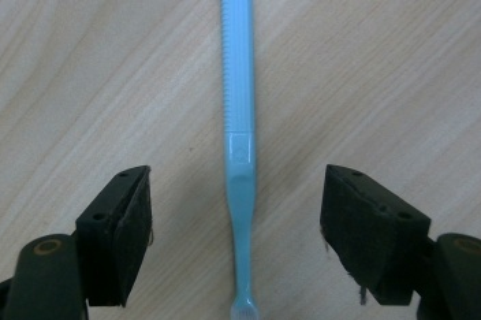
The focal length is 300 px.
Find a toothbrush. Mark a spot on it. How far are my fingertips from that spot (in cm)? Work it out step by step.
Where the fingertips would meet: pixel (238, 183), depth: about 11.4 cm
Toothbrush: pixel (239, 110), depth: about 12.3 cm
Forward = object depth - fingertip depth = 12.3 - 11.4 = 0.9 cm
Right of the fingertips: about 0.1 cm
Down from the fingertips: about -3.0 cm
Straight-line distance = sqrt(forward^2 + right^2 + down^2) = sqrt(0.9^2 + 0.1^2 + (-3.0)^2) = 3.1 cm
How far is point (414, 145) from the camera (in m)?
0.12
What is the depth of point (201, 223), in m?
0.13
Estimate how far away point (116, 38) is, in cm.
12.8
